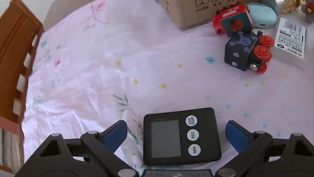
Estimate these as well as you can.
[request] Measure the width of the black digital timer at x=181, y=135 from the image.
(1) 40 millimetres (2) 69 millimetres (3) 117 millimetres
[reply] (2)
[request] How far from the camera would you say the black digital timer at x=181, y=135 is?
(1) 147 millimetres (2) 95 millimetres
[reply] (1)
